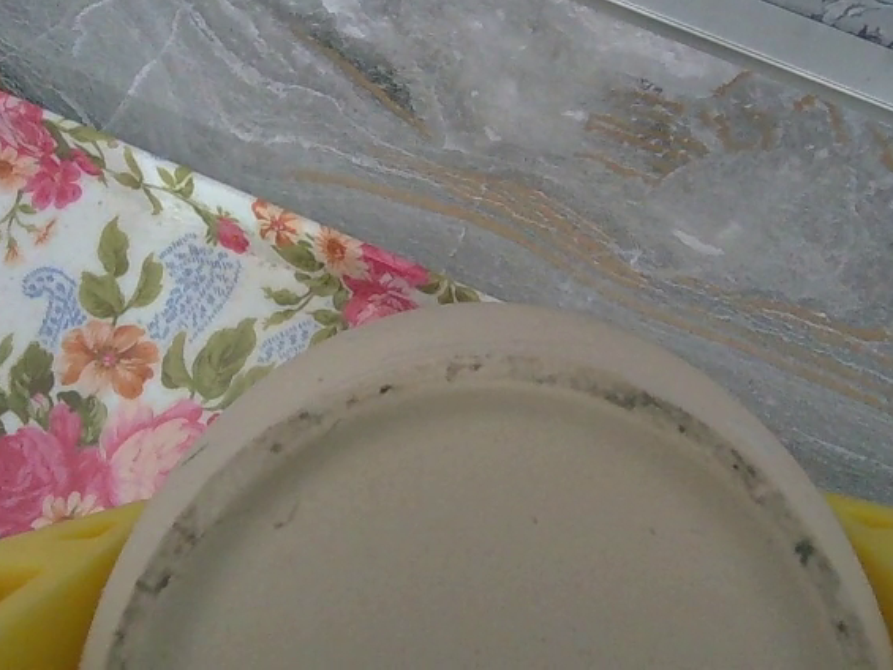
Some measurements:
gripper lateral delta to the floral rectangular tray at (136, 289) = 8.8 cm left
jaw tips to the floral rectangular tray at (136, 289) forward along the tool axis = 7.5 cm
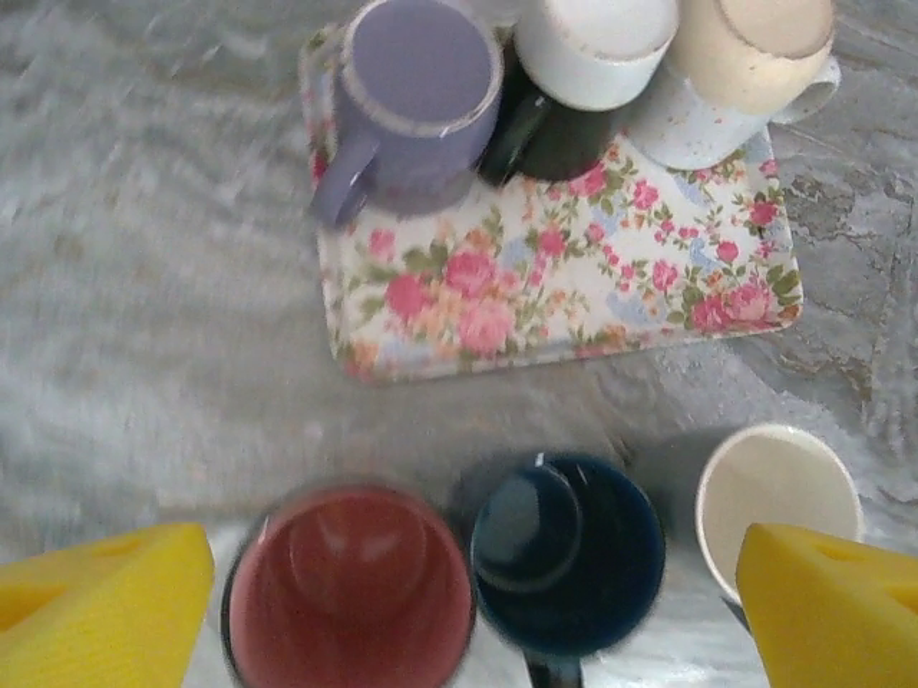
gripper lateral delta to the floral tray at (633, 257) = 10.1 cm right
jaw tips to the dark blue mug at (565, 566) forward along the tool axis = 16.3 cm
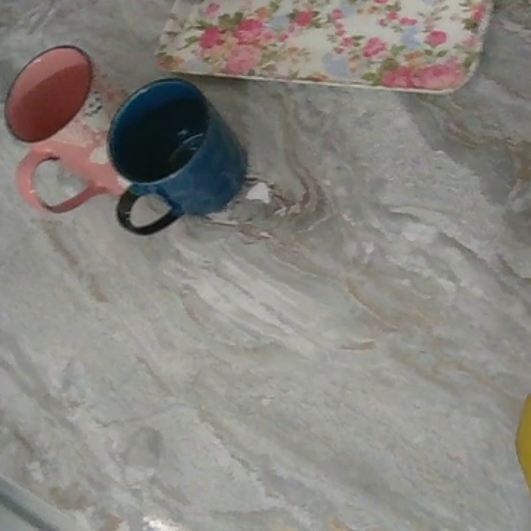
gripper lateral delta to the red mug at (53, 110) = 15.5 cm left
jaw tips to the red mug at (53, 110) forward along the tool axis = 41.4 cm
